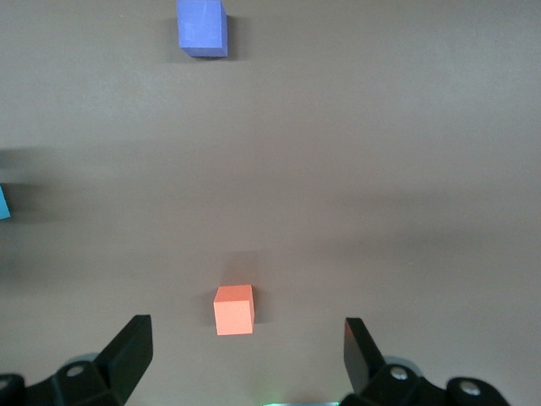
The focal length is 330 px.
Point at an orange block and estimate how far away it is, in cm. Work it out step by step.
Position in the image: (233, 300)
Edges: (232, 286), (235, 333)
Span in the image = √((235 - 232)² + (333 - 286)²) = 47 px
True span ≈ 8.0 cm
Distance = focal length × true span / span in the image = 330 × 8.0 / 47 = 56.2 cm
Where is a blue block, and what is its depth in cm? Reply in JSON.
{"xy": [201, 17], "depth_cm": 43.6}
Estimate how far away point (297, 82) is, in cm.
51.9
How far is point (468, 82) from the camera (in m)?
0.52
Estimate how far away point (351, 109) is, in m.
0.53
